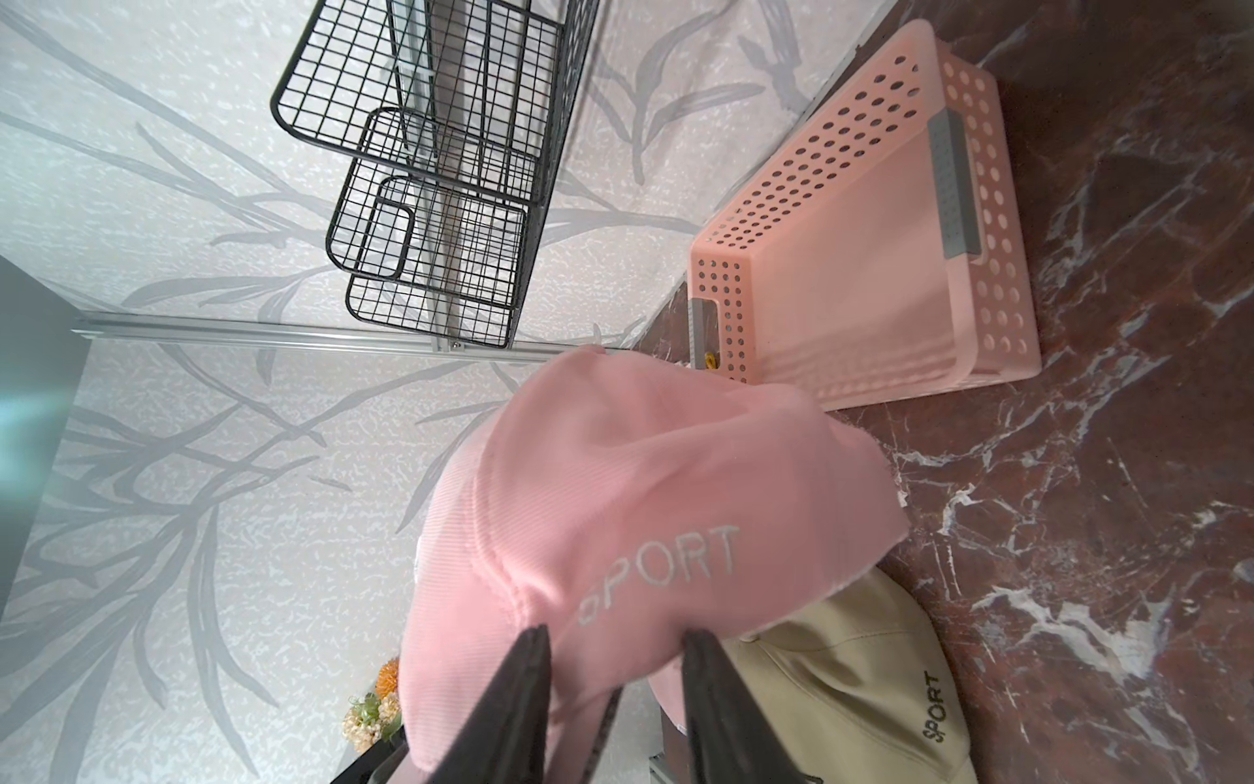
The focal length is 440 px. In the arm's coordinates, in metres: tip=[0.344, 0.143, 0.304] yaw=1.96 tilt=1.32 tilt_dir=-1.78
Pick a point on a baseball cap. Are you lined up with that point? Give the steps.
Baseball cap: at (846, 676)
Going straight down, the gripper lands: right of the picture
Error right in the picture ≈ -0.170 m
Error up in the picture ≈ -0.108 m
Picture right, in the arm's axes = (cos(yaw), sin(yaw)) = (cos(1.96), sin(1.96)) = (-0.379, 0.925)
Picture up, in the arm's axes = (-sin(yaw), cos(yaw)) = (-0.925, -0.379)
Move = error right × picture right + error up × picture up = -0.170 × (-0.379, 0.925) + (-0.108) × (-0.925, -0.379) = (0.164, -0.116) m
New position = tip + move = (0.344, 0.143) + (0.164, -0.116) = (0.508, 0.027) m
Distance to move = √(0.164² + (-0.116)²) = 0.201 m
Lined up (within 0.02 m)? 0.201 ≥ 0.02, so no
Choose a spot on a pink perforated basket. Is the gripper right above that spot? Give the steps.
Pink perforated basket: at (838, 295)
Going straight down, the gripper lands: right of the picture
Error right in the picture ≈ -0.222 m
Error up in the picture ≈ 0.174 m
Picture right, in the arm's axes = (cos(yaw), sin(yaw)) = (cos(1.96), sin(1.96)) = (-0.379, 0.925)
Picture up, in the arm's axes = (-sin(yaw), cos(yaw)) = (-0.925, -0.379)
Move = error right × picture right + error up × picture up = -0.222 × (-0.379, 0.925) + 0.174 × (-0.925, -0.379) = (-0.077, -0.271) m
New position = tip + move = (0.344, 0.143) + (-0.077, -0.271) = (0.267, -0.128) m
Distance to move = √((-0.077)² + (-0.271)²) = 0.282 m
Lined up (within 0.02 m)? 0.282 ≥ 0.02, so no
